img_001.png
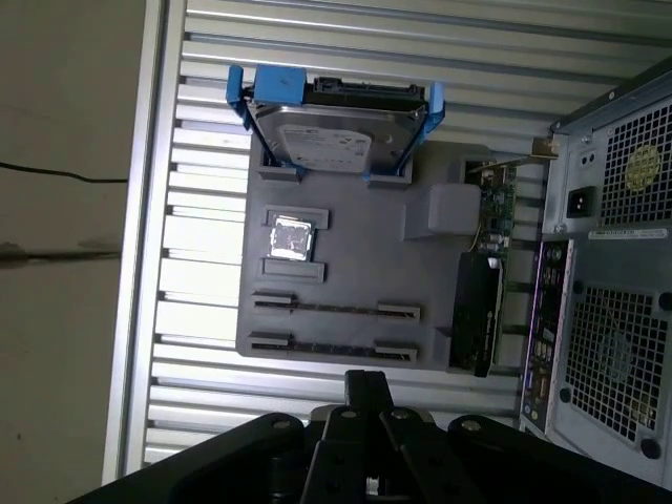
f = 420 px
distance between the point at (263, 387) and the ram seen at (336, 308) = 10.0 centimeters
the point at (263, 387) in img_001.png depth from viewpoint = 38.1 centimeters
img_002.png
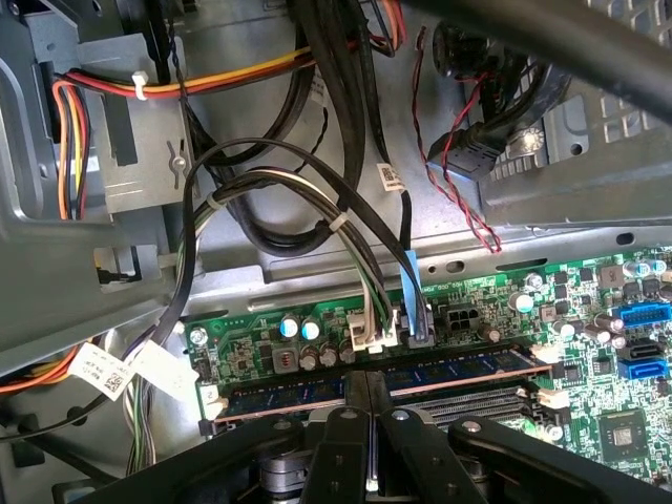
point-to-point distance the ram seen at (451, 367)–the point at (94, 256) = 14.5 centimeters
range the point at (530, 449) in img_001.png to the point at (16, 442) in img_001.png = 158.0 centimeters
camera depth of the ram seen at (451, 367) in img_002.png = 18.0 centimeters
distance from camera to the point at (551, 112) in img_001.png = 37.7 centimeters
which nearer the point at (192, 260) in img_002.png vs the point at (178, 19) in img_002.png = the point at (192, 260) in img_002.png
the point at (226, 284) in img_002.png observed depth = 19.6 centimeters
